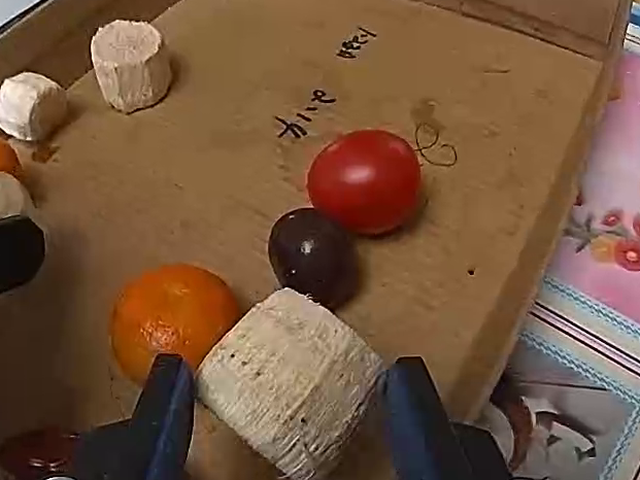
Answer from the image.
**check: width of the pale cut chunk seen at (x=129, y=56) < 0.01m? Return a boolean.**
false

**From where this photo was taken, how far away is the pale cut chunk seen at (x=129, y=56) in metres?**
Looking through the camera, the pale cut chunk seen at (x=129, y=56) is about 0.227m away.

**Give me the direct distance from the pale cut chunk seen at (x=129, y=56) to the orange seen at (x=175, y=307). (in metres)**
The orange seen at (x=175, y=307) lies at a distance from the pale cut chunk seen at (x=129, y=56) of about 0.118m.

